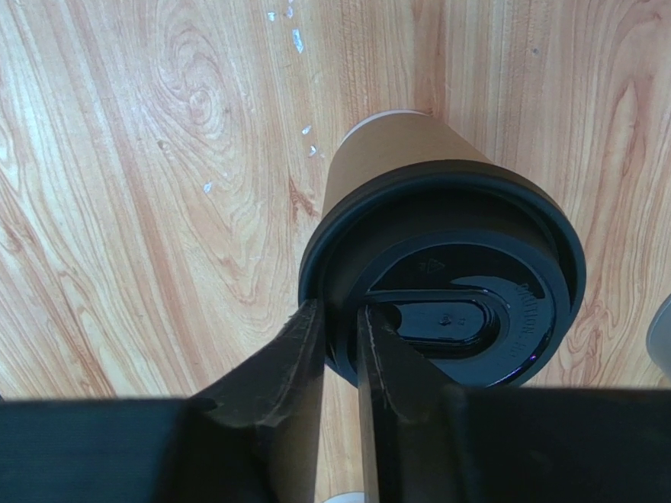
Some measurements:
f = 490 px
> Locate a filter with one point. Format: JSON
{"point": null}
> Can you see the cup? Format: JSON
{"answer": true}
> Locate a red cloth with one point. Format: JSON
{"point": null}
